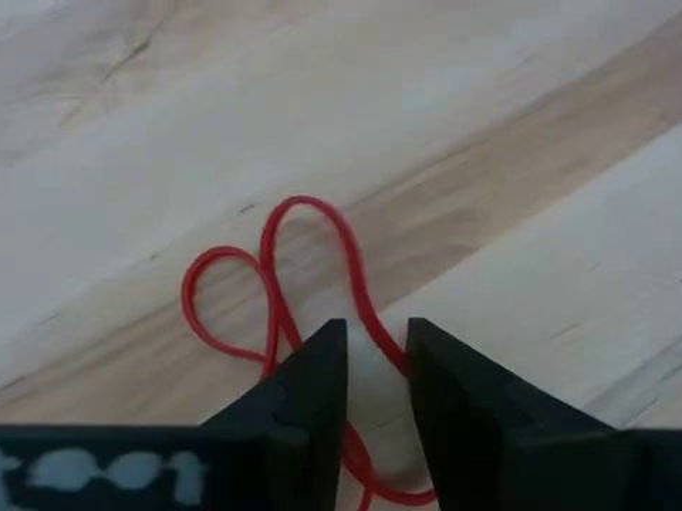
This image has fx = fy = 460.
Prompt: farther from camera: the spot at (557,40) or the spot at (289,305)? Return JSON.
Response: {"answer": "spot at (557,40)"}

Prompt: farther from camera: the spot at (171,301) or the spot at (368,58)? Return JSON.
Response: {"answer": "spot at (368,58)"}

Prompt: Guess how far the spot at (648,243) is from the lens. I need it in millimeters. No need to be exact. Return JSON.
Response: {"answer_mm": 120}

